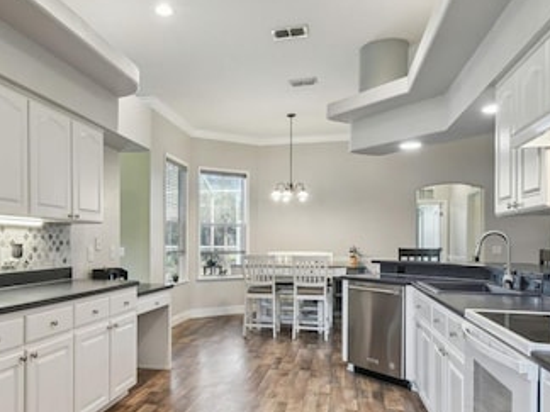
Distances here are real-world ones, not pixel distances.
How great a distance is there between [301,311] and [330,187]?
7.07ft

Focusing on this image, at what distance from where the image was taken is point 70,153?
3.16 m

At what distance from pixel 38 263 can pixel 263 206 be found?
4.93 metres

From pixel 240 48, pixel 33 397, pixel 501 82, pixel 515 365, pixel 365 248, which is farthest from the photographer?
pixel 365 248

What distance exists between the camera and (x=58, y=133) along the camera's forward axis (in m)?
3.02

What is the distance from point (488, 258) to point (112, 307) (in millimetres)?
4695

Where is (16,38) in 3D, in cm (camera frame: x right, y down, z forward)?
(-144, -93, 259)

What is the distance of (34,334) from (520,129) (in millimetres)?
2629

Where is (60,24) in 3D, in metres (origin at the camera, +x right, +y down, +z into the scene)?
(-1.18, -0.98, 2.58)

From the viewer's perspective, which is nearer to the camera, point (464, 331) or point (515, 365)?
point (515, 365)

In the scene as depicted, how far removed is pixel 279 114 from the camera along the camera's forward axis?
6680 millimetres

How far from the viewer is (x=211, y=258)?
291 inches

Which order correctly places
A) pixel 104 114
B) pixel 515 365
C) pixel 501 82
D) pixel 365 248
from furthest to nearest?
pixel 365 248 → pixel 104 114 → pixel 501 82 → pixel 515 365

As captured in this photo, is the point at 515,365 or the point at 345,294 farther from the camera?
the point at 345,294

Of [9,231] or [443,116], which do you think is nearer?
[9,231]

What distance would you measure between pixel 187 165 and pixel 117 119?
322 cm

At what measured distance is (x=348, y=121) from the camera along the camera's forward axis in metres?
5.02

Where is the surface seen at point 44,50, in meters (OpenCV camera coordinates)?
(-1.40, -0.94, 2.84)

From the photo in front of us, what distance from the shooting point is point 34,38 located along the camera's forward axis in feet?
8.85

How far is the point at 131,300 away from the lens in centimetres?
346

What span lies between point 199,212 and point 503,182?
193 inches

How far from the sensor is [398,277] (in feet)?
13.9

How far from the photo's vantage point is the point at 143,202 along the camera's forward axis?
5810 millimetres
